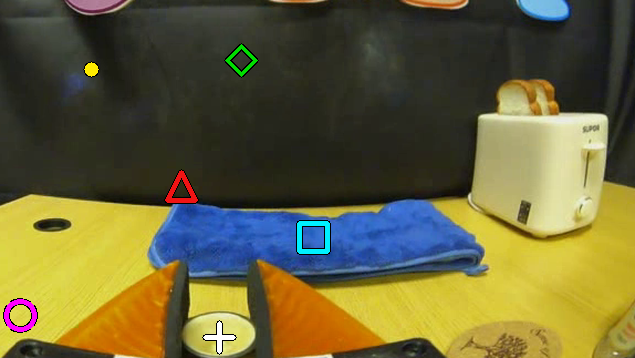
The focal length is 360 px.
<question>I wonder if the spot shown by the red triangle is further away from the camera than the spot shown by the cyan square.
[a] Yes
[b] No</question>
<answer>a</answer>
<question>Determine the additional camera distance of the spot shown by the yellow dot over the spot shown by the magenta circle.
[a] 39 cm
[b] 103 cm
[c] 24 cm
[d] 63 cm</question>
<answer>c</answer>
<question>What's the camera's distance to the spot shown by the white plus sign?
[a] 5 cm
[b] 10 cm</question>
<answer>b</answer>
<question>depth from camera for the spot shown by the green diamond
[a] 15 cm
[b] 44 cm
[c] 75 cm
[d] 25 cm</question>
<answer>b</answer>
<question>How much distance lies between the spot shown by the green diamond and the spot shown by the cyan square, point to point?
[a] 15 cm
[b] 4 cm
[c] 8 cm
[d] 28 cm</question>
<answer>d</answer>
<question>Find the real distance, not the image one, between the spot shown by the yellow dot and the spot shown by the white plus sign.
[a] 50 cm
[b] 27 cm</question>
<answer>a</answer>
